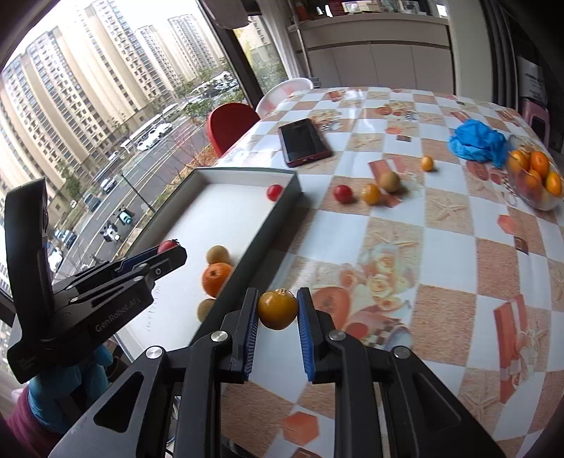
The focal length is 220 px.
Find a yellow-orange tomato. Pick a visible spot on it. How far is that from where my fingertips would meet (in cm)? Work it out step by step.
Where the fingertips would meet: pixel (278, 300), depth: about 12.9 cm
Yellow-orange tomato: pixel (277, 309), depth: about 10.6 cm
Forward = object depth - fingertip depth = 10.6 - 12.9 = -2.3 cm
Right of the fingertips: about -0.1 cm
Down from the fingertips: about -0.2 cm
Straight-line distance = sqrt(forward^2 + right^2 + down^2) = sqrt((-2.3)^2 + (-0.1)^2 + (-0.2)^2) = 2.3 cm
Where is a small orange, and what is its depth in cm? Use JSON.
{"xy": [427, 163], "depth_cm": 21.8}
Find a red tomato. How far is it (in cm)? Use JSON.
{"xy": [343, 194], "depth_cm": 23.4}
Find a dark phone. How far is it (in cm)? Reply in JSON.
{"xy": [303, 141], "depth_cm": 34.6}
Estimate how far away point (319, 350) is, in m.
0.07
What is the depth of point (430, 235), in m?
0.18
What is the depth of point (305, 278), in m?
0.20
